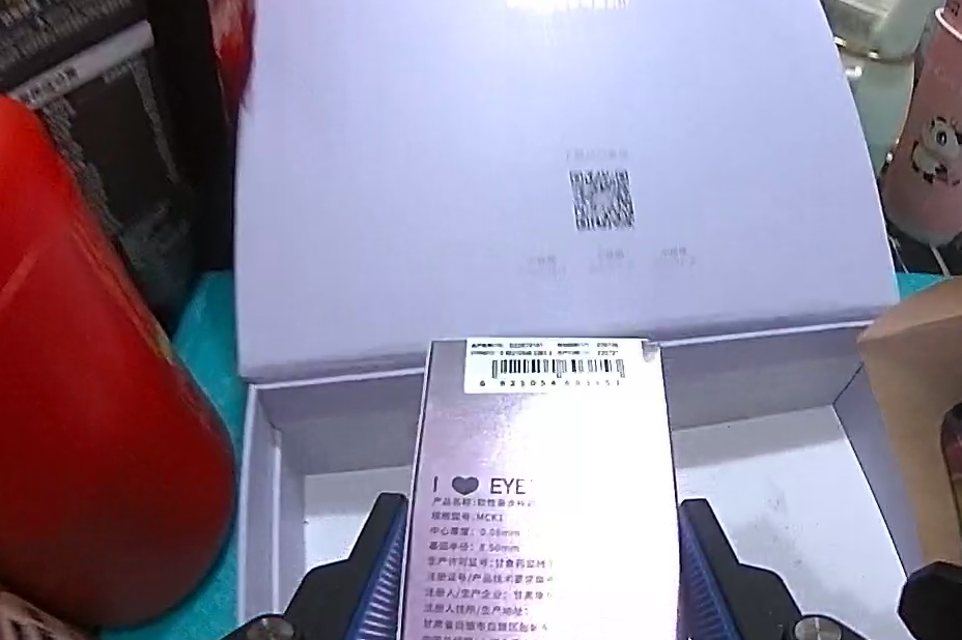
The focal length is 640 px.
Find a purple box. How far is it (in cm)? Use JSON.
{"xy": [541, 633], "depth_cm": 9.7}
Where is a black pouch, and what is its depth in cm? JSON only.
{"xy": [63, 21], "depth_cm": 14.2}
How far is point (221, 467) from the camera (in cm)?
19.1
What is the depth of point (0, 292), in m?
0.095
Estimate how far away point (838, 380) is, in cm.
23.1
